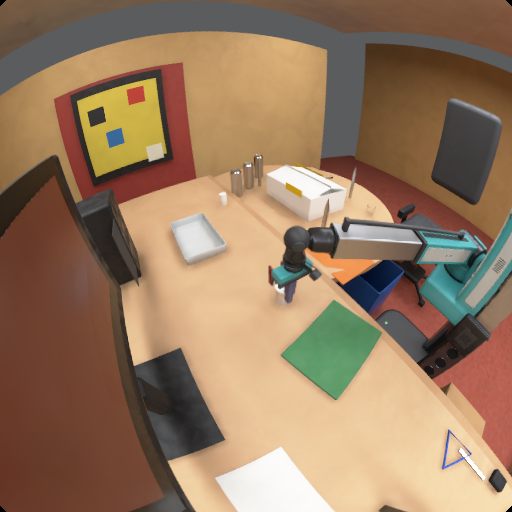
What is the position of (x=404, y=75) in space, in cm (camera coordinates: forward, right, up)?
(267.0, 320.4, 389.4)

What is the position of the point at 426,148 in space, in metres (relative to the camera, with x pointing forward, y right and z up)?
(3.179, 3.641, 2.296)

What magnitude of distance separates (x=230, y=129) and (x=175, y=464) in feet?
9.78

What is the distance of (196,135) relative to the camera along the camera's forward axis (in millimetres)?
2228

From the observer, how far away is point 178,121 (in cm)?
200.5

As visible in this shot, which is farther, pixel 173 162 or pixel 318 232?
pixel 173 162

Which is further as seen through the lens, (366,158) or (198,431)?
(366,158)

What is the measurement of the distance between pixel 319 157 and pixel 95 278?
3777 millimetres

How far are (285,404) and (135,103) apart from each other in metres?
2.64

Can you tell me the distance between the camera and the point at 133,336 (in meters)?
0.73

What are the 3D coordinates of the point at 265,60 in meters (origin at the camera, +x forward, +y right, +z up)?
(1.947, 0.121, 2.489)

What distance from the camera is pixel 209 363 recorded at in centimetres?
66.6

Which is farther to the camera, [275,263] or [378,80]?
[378,80]

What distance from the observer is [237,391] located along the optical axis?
23.33 inches

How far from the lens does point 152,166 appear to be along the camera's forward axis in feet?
7.12

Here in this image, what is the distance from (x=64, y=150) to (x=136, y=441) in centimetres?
264.9

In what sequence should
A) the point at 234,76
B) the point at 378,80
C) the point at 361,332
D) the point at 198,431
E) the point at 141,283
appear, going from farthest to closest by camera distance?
1. the point at 378,80
2. the point at 234,76
3. the point at 141,283
4. the point at 361,332
5. the point at 198,431

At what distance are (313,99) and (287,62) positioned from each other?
0.75 metres

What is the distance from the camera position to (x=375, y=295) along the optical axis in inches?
49.90

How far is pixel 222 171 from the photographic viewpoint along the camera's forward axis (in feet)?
8.87

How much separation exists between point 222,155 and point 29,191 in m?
2.66

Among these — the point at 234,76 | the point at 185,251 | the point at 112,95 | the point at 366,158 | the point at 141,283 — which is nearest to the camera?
the point at 141,283

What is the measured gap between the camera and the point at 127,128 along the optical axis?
1706 millimetres
